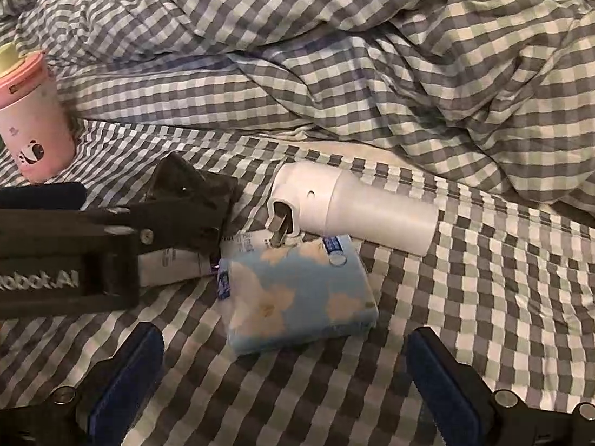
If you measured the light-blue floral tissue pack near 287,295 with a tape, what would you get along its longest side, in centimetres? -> 7.2cm
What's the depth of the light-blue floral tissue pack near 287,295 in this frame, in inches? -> 6.1in
